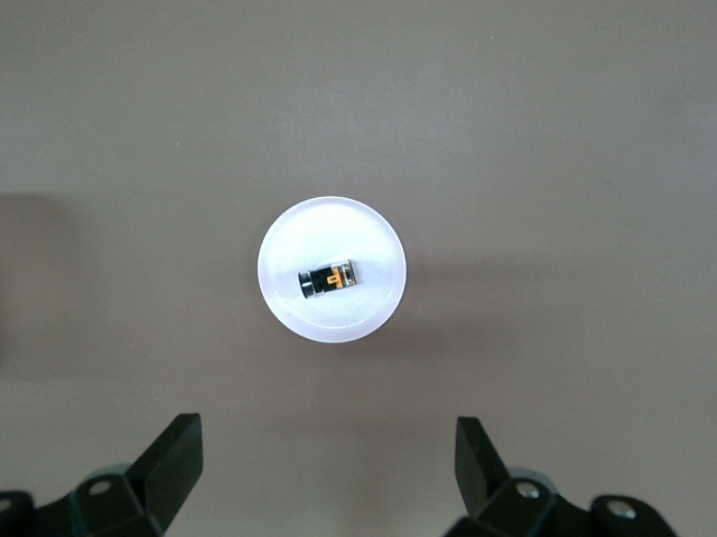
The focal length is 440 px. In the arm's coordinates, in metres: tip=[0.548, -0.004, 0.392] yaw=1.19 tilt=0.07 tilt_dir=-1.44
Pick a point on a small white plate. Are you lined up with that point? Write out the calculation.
Small white plate: at (332, 324)
Where the gripper would land: (368, 271)
Error right in the picture ≈ -0.048 m
Error up in the picture ≈ -0.071 m
Picture right, in the arm's axes = (cos(yaw), sin(yaw)) = (cos(1.19), sin(1.19)) = (0.372, 0.928)
Picture up, in the arm's axes = (-sin(yaw), cos(yaw)) = (-0.928, 0.372)
Move = error right * picture right + error up * picture up = -0.048 * (0.372, 0.928) + (-0.071) * (-0.928, 0.372) = (0.048, -0.071) m
New position = tip + move = (0.548, -0.004) + (0.048, -0.071) = (0.596, -0.075) m
Length of the move = sqrt(0.048^2 + (-0.071)^2) = 0.086 m
Lined up (within 0.02 m)? 0.086 >= 0.02, so no
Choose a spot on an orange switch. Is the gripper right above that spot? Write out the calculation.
Orange switch: at (327, 280)
Where the gripper would land: (368, 271)
Error right in the picture ≈ -0.048 m
Error up in the picture ≈ -0.005 m
Picture right, in the arm's axes = (cos(yaw), sin(yaw)) = (cos(1.19), sin(1.19)) = (0.372, 0.928)
Picture up, in the arm's axes = (-sin(yaw), cos(yaw)) = (-0.928, 0.372)
Move = error right * picture right + error up * picture up = -0.048 * (0.372, 0.928) + (-0.005) * (-0.928, 0.372) = (-0.013, -0.046) m
New position = tip + move = (0.548, -0.004) + (-0.013, -0.046) = (0.535, -0.050) m
Length of the move = sqrt((-0.013)^2 + (-0.046)^2) = 0.048 m
Lined up (within 0.02 m)? 0.048 >= 0.02, so no
